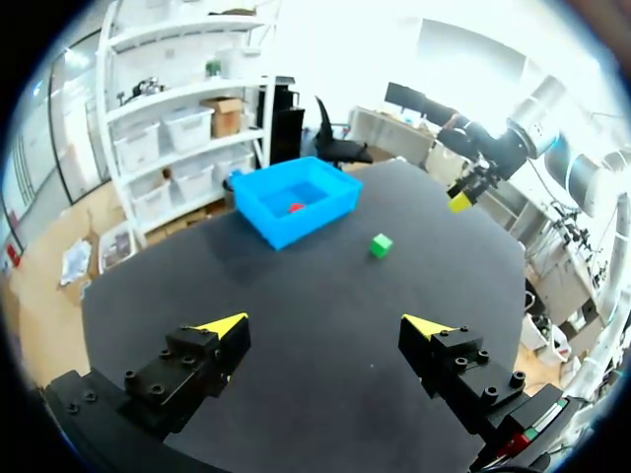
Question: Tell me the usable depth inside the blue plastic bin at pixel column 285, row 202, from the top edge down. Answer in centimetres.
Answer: 6.8

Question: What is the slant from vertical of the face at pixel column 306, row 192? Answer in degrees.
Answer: 88

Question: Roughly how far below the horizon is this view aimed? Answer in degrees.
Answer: 43

